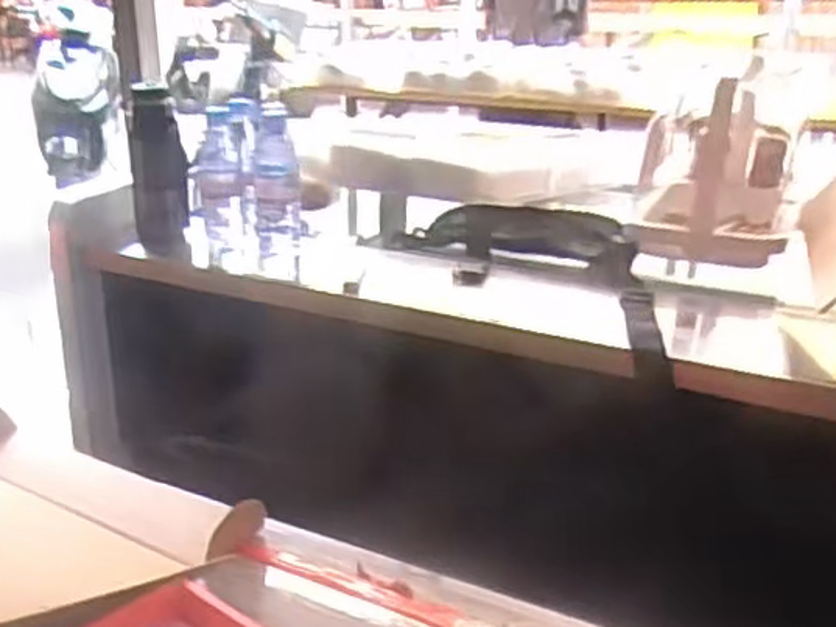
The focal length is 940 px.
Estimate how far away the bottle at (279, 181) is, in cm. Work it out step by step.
Opposite edges: (269, 104), (279, 264)
Actual size ≈ 21.1 cm
Apparent size = sqrt((279 - 269)^2 + (264 - 104)^2) = 160 px
Depth = focal length * actual size / apparent size = 940 * 21.1 / 160 = 124.0 cm
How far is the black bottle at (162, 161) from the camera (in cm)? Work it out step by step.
Opposite edges: (153, 84), (166, 257)
Actual size ≈ 24.9 cm
Apparent size = sqrt((166 - 153)^2 + (257 - 84)^2) = 173 px
Depth = focal length * actual size / apparent size = 940 * 24.9 / 173 = 135.3 cm
